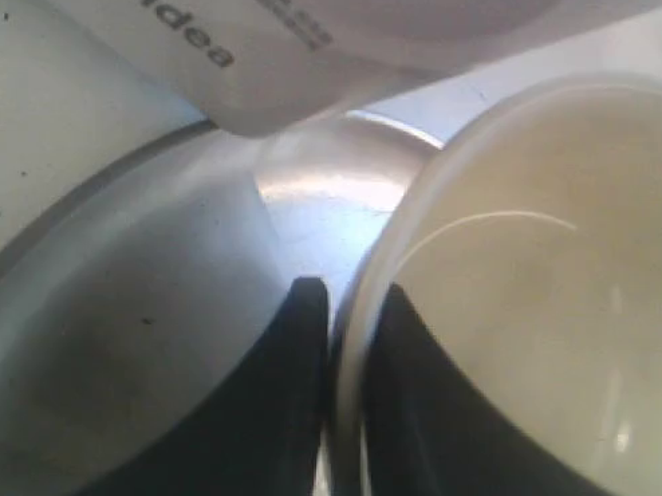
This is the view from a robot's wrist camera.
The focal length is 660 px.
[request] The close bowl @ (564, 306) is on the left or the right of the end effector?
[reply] right
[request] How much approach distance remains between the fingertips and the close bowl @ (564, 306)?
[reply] around 4.0 cm
